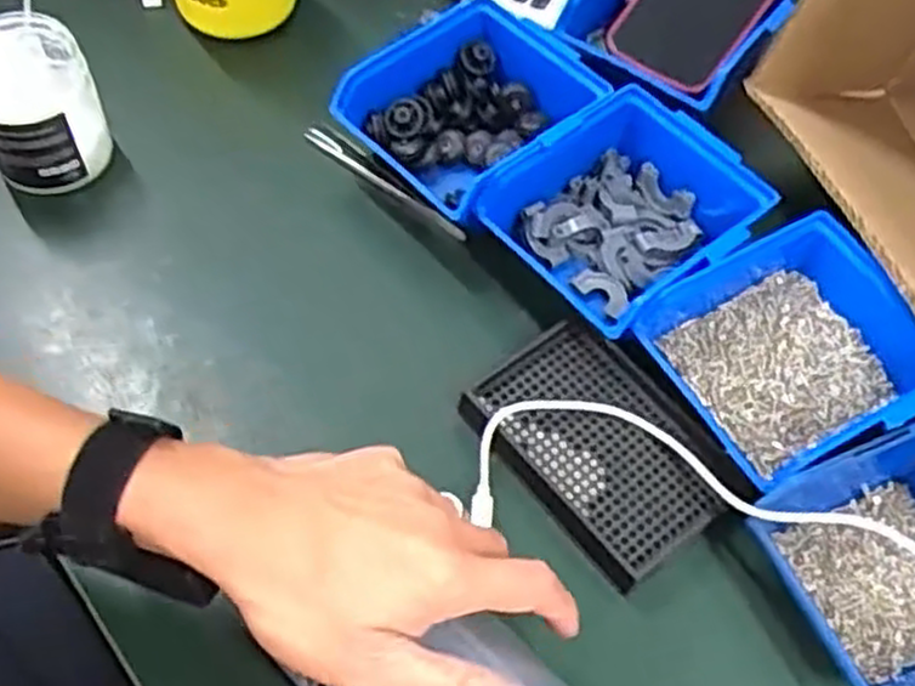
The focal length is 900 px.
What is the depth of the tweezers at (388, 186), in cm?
59.1
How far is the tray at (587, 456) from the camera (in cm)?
48.4
